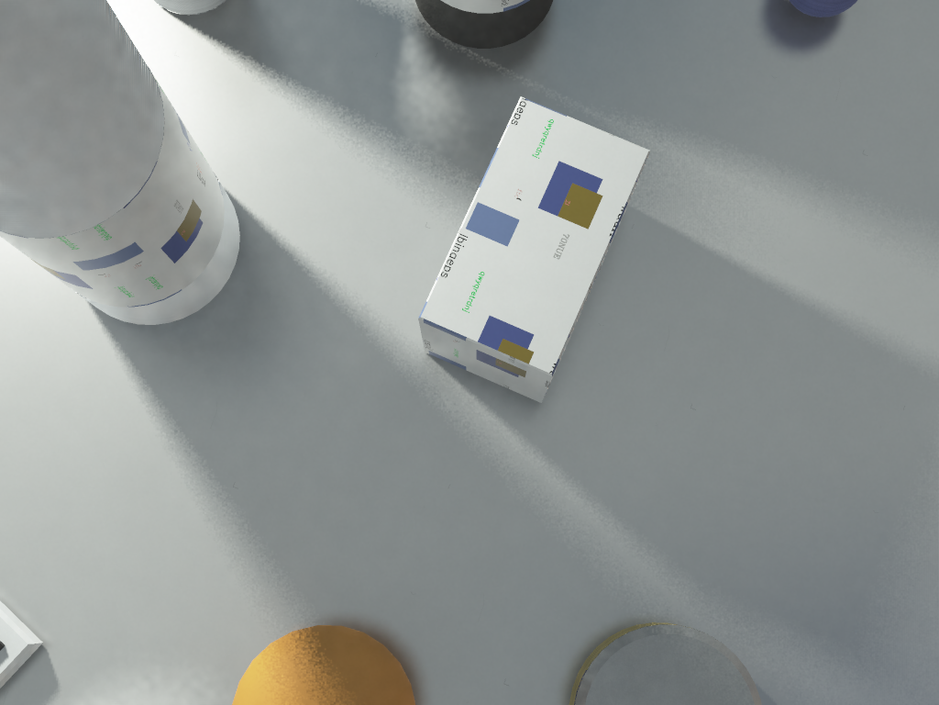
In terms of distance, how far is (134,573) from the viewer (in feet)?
1.914

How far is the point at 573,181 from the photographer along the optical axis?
0.537 metres

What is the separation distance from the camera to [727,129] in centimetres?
62.5

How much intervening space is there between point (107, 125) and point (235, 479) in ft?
0.759

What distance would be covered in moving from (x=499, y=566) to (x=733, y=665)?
118 millimetres

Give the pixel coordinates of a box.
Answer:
[530,249]

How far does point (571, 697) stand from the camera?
56.2 cm

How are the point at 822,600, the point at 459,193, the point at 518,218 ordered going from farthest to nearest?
the point at 459,193 > the point at 822,600 > the point at 518,218

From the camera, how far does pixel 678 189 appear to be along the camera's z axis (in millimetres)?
619

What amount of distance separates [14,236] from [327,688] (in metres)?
0.220

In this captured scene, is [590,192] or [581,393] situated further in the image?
[581,393]

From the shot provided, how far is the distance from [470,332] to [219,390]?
0.486ft

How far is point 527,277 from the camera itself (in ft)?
1.734

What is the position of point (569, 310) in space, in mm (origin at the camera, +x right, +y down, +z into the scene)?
(44, -18, 526)

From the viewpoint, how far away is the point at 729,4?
638mm

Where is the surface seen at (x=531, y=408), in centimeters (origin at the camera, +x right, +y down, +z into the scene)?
(3.1, 2.7, 59.8)

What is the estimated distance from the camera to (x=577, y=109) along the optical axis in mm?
627

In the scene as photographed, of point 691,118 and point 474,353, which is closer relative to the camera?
point 474,353
